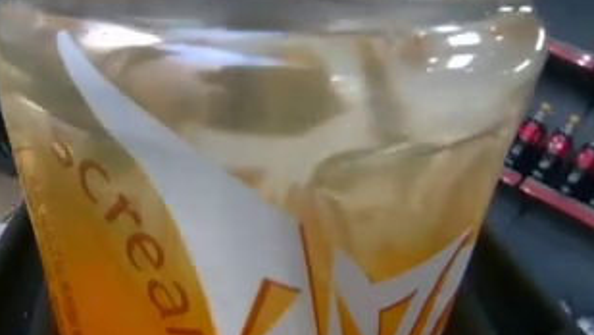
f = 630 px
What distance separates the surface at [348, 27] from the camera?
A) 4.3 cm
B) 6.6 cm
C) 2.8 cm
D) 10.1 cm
B
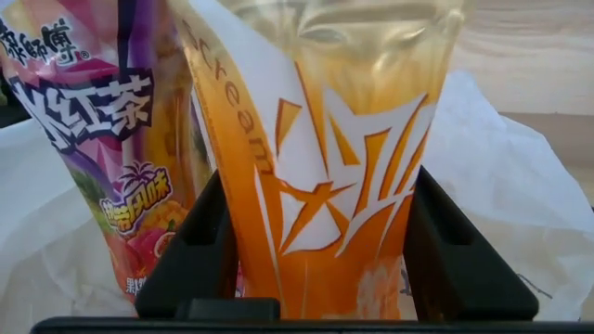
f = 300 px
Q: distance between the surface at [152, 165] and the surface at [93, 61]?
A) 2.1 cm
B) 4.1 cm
B
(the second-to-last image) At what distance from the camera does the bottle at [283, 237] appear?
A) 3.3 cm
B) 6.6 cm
B
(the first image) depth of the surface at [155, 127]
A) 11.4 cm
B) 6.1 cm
B
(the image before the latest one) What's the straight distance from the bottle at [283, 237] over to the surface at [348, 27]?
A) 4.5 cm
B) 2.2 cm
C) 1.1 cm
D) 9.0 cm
B
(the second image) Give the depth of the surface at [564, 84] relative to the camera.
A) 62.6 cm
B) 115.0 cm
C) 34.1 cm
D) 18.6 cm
C
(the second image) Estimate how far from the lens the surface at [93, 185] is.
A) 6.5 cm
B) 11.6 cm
B
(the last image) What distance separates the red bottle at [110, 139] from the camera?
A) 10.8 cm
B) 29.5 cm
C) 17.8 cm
A
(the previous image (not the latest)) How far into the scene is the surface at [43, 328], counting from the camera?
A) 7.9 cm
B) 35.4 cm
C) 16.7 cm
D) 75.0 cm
A
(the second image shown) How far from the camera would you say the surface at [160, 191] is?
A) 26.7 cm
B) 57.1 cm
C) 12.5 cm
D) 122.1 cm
C
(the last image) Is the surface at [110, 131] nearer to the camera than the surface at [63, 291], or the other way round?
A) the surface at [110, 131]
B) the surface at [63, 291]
A
